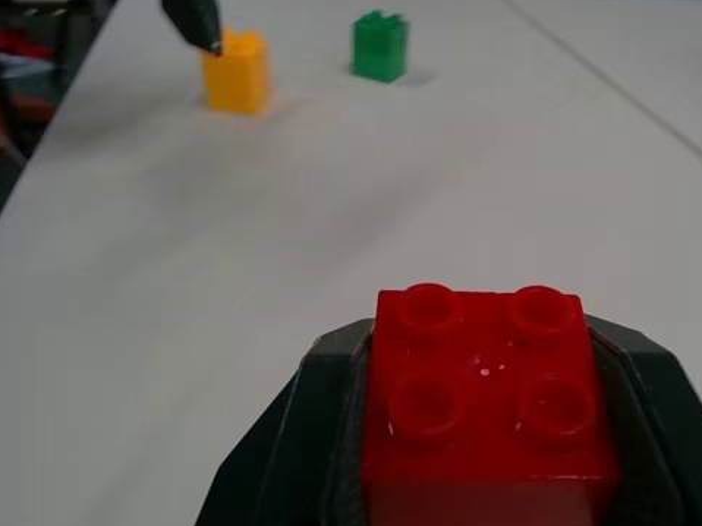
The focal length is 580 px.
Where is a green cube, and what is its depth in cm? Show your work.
Location: (380, 46)
Endpoints: (378, 81), (381, 10)
Span in pixels = sqrt((381 - 378)**2 + (81 - 10)**2) = 71 px
Real span ~ 4.8 cm
Depth = focal length * real span / span in pixels = 580 * 4.8 / 71 = 39.2 cm
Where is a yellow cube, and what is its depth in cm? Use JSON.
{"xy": [238, 71], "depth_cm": 33.5}
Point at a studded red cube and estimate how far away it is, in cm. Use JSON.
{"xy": [479, 432], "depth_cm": 7.2}
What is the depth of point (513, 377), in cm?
7.8
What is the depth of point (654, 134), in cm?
40.6
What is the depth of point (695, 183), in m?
0.354
